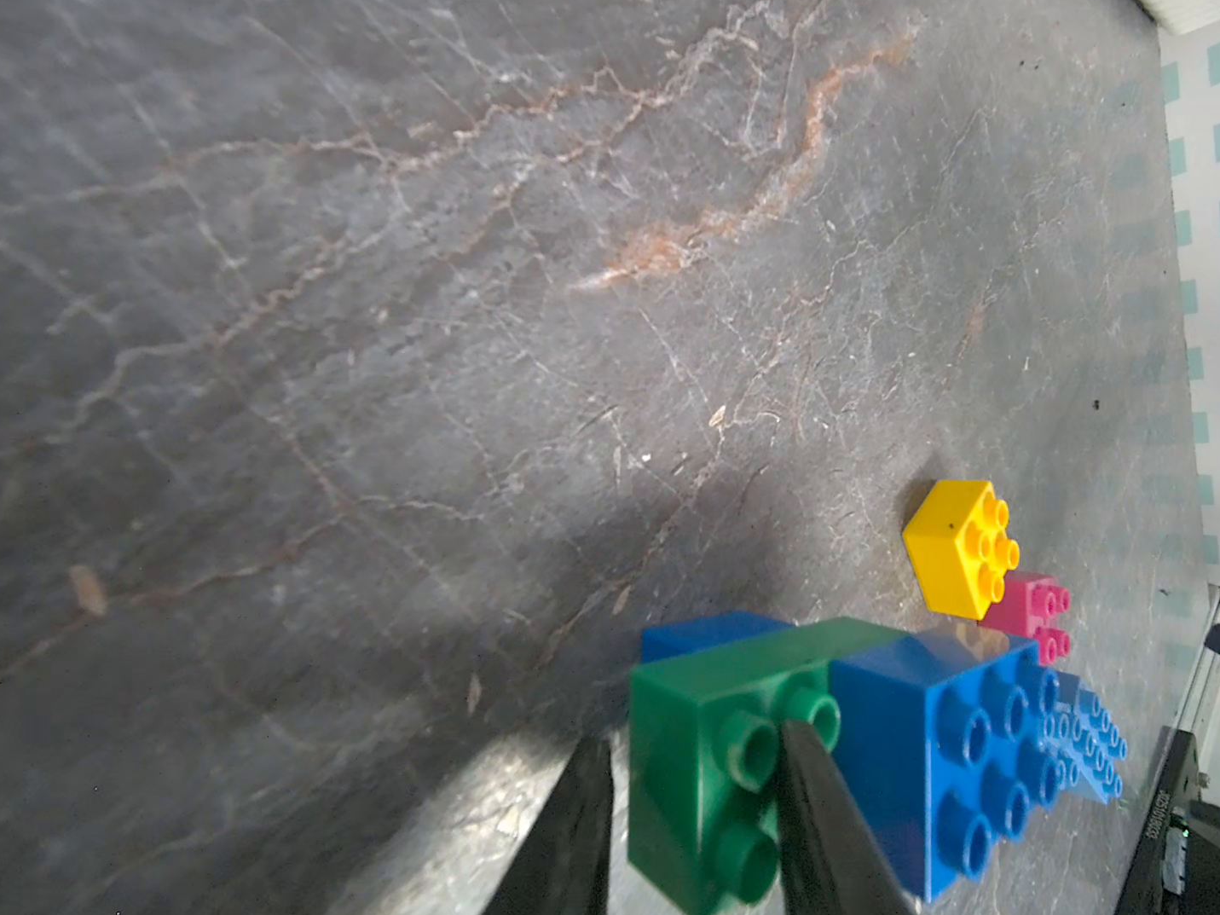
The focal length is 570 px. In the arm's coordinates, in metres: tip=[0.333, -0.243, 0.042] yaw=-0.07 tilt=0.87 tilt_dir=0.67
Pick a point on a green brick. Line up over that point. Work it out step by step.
Green brick: pixel (714, 703)
Going straight down, the gripper lands at: (685, 772)
Gap right in the picture ≈ -0.002 m
Gap up in the picture ≈ 0.013 m
Picture right, in the arm's axes = (cos(yaw), sin(yaw)) = (cos(-0.07), sin(-0.07)) = (0.998, -0.070)
Picture up, in the arm's axes = (-sin(yaw), cos(yaw)) = (0.070, 0.998)
Move = gap right × picture right + gap up × picture up = -0.002 × (0.998, -0.070) + 0.013 × (0.070, 0.998) = (-0.001, 0.013) m
Goal = tip + move = (0.333, -0.243) + (-0.001, 0.013) = (0.332, -0.230) m
Distance to move = √((-0.001)² + 0.013²) = 0.013 m
Lined up before the move (within 0.02 m)? 0.013 < 0.02, so yes
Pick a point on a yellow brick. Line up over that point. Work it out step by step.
Yellow brick: pixel (959, 546)
Going straight down, the gripper lands at: (685, 772)
Gap right in the picture ≈ 0.121 m
Gap up in the picture ≈ 0.027 m
Picture right, in the arm's axes = (cos(yaw), sin(yaw)) = (cos(-0.07), sin(-0.07)) = (0.998, -0.070)
Picture up, in the arm's axes = (-sin(yaw), cos(yaw)) = (0.070, 0.998)
Move = gap right × picture right + gap up × picture up = 0.121 × (0.998, -0.070) + 0.027 × (0.070, 0.998) = (0.123, 0.018) m
Goal = tip + move = (0.333, -0.243) + (0.123, 0.018) = (0.456, -0.225) m
Distance to move = √(0.123² + 0.018²) = 0.124 m
Lined up before the move (within 0.02 m)? 0.124 ≥ 0.02, so no
